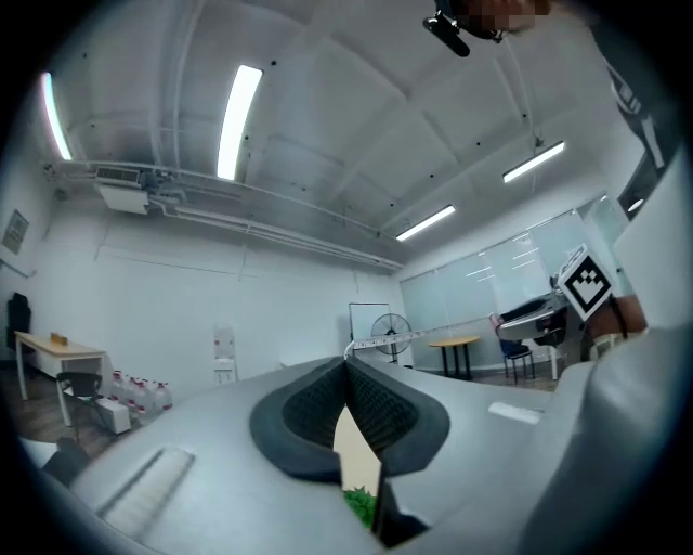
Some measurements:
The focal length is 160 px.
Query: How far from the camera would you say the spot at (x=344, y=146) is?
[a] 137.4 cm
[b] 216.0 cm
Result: [b]
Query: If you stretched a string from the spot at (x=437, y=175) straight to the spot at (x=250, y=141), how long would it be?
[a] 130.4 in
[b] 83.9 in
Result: [a]
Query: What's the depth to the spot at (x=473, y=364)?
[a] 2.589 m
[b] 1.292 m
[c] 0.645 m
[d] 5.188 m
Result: [a]
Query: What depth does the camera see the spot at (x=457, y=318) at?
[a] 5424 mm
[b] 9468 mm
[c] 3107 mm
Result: [c]
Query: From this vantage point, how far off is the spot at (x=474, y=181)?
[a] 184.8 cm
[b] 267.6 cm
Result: [b]
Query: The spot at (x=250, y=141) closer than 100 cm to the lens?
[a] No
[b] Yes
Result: [a]
